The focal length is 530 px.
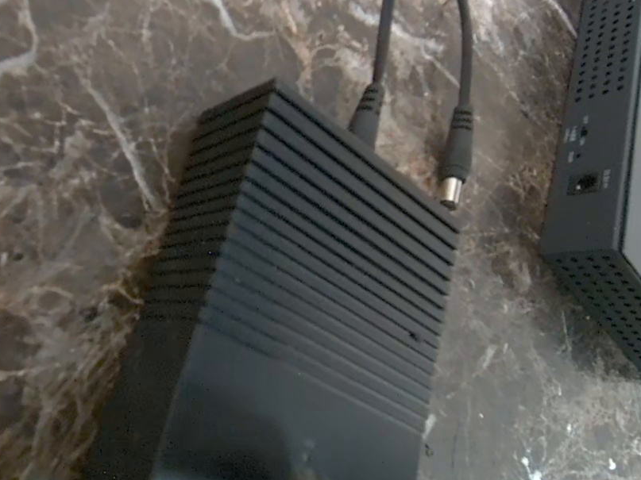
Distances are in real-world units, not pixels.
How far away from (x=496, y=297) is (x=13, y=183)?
16.8cm

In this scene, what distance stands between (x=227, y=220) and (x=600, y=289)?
0.185 meters

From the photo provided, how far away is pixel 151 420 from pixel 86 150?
0.054 meters

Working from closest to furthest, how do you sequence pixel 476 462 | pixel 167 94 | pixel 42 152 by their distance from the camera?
pixel 42 152, pixel 167 94, pixel 476 462

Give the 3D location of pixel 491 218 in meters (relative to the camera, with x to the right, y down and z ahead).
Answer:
(0.057, -0.008, 0.216)

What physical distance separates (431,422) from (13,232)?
134 millimetres

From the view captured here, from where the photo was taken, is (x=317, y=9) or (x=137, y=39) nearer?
(x=137, y=39)

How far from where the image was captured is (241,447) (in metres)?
0.095

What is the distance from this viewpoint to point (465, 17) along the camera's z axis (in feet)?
0.704

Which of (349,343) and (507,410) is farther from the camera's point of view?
(507,410)

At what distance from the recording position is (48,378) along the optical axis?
9.6 centimetres

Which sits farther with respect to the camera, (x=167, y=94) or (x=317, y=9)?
(x=317, y=9)

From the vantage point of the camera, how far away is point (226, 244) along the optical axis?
0.321 feet

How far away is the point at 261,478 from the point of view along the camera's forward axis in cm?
9.7

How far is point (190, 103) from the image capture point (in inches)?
4.96

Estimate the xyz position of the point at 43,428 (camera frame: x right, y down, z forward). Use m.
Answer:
(-0.053, 0.034, 0.095)

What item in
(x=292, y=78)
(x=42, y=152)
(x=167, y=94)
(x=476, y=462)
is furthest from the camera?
(x=476, y=462)

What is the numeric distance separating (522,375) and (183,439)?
158 mm

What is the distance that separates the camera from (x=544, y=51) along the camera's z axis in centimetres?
26.1

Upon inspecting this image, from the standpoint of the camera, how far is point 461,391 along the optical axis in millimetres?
191

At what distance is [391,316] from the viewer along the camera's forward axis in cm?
12.7

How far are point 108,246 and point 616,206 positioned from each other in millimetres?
188

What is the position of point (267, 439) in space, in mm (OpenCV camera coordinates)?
(-11, 33, 99)
